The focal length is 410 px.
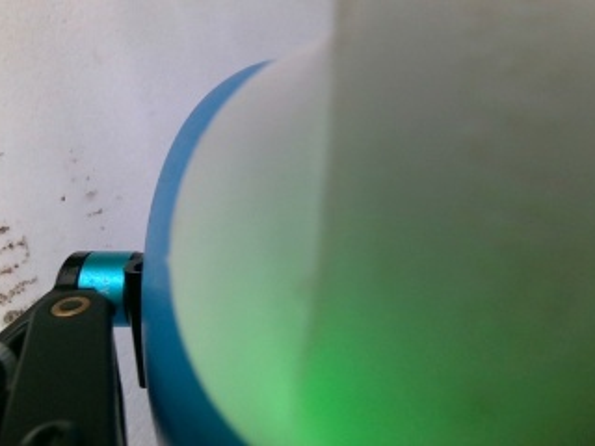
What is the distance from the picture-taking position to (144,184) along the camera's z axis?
21.6 cm

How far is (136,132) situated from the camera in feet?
0.724

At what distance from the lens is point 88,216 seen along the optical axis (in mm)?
209

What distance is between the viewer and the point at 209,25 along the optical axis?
23.8 cm

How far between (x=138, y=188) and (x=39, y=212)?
5.4 cm

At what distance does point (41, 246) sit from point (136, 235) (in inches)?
1.96

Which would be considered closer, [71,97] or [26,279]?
[26,279]

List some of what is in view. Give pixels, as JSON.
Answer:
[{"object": "bottle", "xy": [396, 231]}]

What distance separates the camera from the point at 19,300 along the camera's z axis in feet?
0.647

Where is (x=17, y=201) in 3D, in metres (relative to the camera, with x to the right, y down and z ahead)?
(-0.151, -0.012, 0.206)

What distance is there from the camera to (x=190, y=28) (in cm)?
23.6

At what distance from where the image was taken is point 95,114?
8.67 inches

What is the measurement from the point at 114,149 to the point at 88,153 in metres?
0.014

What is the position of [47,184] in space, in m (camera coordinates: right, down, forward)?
(-0.136, -0.021, 0.210)

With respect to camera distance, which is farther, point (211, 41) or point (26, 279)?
point (211, 41)

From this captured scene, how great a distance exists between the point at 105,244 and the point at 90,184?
3.4 centimetres

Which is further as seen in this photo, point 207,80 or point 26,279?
point 207,80

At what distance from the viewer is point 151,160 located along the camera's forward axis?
21.9cm
